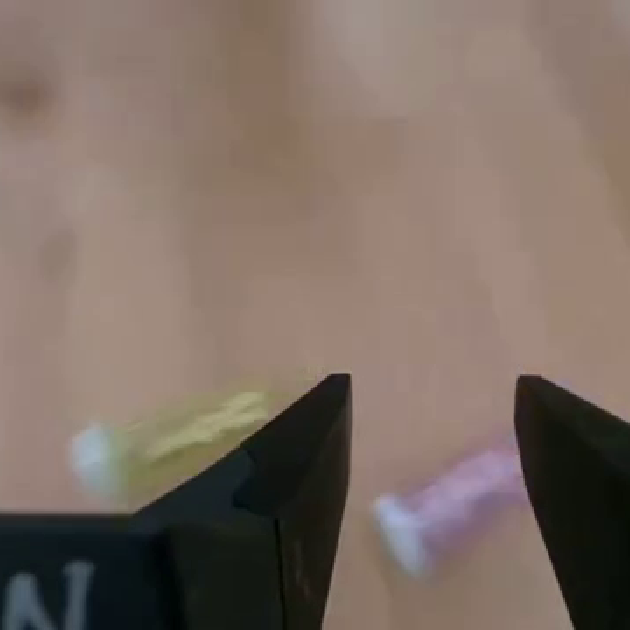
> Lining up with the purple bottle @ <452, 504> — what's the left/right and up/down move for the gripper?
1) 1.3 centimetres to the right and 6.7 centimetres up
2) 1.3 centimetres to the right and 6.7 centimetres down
2
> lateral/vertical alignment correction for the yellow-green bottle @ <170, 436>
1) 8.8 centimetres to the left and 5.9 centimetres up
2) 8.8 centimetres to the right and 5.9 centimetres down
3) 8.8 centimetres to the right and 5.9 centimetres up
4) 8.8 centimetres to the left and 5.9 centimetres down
4
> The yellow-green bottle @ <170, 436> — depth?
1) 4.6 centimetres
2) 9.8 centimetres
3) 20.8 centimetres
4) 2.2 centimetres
3
